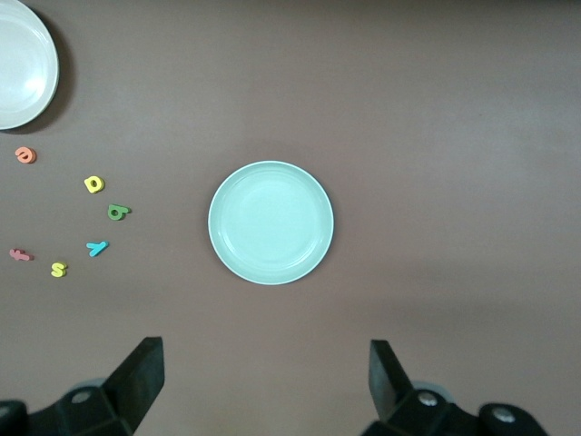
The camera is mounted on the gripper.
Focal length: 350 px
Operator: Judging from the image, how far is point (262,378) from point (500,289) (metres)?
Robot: approx 0.440 m
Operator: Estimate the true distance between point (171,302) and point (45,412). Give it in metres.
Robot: Estimated: 0.520 m.
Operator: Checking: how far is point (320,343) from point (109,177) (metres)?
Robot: I'd say 0.454 m.
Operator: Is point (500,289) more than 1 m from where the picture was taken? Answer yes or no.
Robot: no
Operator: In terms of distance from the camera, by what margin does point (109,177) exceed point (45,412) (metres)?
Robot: Something like 0.469 m.
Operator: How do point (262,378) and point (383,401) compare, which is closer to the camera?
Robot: Closer: point (383,401)
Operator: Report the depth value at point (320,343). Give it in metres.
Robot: It's roughly 0.610 m from the lens.
